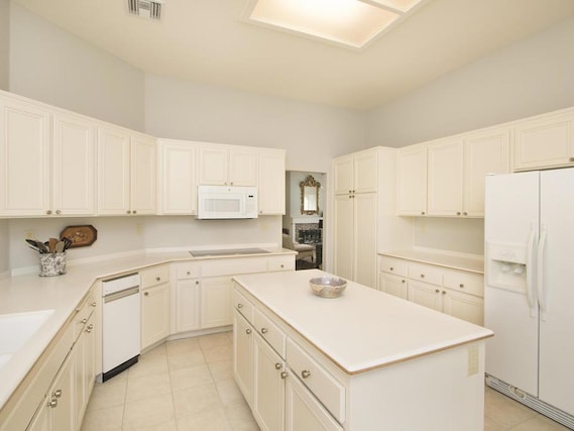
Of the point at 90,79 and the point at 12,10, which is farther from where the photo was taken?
the point at 90,79

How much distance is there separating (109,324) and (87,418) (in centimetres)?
67

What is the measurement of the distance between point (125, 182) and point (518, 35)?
13.4 feet

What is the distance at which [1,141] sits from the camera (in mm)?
1946

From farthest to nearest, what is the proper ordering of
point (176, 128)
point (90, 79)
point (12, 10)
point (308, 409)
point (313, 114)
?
point (313, 114), point (176, 128), point (90, 79), point (12, 10), point (308, 409)

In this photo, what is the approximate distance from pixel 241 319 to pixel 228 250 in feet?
5.94

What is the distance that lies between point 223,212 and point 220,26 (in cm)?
194

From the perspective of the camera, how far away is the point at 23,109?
205cm

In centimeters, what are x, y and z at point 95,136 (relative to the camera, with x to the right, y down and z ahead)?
(-172, -70, 259)

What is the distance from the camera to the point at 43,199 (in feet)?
7.21

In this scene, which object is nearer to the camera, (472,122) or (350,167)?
(472,122)

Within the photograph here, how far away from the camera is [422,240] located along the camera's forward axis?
3.93 meters

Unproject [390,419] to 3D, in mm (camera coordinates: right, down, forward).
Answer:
(387, 762, 1098)

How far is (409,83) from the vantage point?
12.6 feet

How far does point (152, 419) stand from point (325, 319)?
1.57m

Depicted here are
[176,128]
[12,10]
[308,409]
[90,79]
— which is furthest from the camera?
[176,128]

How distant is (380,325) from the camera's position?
1.38 m

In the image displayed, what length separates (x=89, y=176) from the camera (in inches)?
100

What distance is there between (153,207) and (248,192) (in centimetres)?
113

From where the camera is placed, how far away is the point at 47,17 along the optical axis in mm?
2525

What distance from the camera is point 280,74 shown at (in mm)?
3586

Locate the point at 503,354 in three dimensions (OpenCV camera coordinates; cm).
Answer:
(169, 109, 231)

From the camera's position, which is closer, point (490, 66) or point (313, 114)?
point (490, 66)
